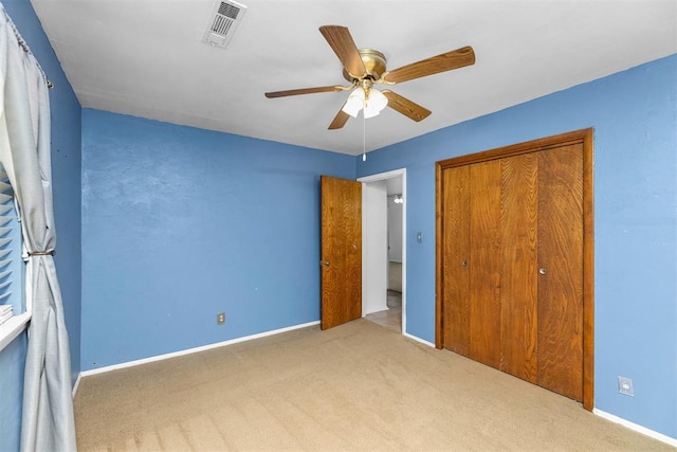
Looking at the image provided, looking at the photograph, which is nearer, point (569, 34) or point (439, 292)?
point (569, 34)

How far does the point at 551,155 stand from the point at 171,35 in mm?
2818

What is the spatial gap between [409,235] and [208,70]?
2607 millimetres

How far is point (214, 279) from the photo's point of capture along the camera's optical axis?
10.8 ft

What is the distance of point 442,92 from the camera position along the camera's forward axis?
239cm

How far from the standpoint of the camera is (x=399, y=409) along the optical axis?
2.20m

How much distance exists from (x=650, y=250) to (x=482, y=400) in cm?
154

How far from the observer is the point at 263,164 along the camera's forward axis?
3.65 meters

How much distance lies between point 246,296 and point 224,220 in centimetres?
92

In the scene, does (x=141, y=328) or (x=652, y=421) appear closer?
(x=652, y=421)

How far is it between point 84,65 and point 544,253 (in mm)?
3671

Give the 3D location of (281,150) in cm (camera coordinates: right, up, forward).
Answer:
(-71, 95, 379)

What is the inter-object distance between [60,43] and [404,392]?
329cm

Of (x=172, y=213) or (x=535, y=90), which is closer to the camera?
(x=535, y=90)

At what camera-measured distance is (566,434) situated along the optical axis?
1.94 m

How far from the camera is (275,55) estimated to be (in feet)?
6.08

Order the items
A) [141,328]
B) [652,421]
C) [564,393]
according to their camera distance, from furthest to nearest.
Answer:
[141,328] > [564,393] > [652,421]

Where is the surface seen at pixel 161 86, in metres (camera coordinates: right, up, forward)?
(-1.35, 1.06, 2.28)

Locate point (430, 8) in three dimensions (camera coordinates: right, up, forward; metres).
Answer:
(0.45, 1.06, 1.47)

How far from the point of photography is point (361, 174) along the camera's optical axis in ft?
14.6

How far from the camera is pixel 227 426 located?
2016 millimetres

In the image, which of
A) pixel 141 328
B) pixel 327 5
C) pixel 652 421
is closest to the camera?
pixel 327 5

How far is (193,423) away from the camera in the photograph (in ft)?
6.68
